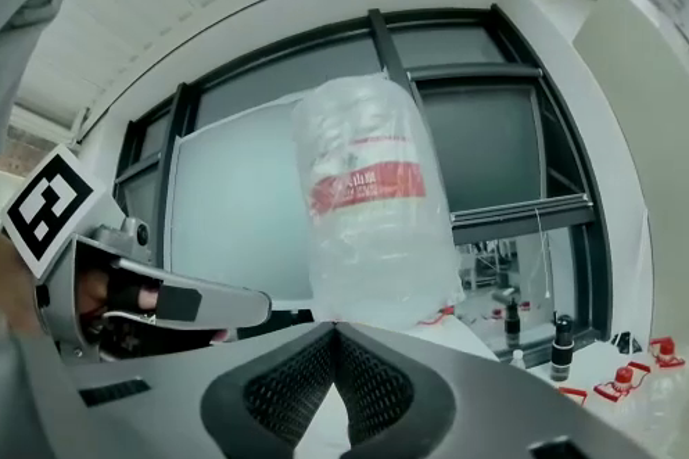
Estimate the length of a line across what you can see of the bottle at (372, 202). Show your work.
Physical size ≈ 22.1 cm
Edge pixels: (308, 213), (444, 192)
Size in pixels = √((444 − 308)² + (213 − 192)²) = 138 px
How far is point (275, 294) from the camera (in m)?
1.03
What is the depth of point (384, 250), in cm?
27.9
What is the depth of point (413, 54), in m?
1.10
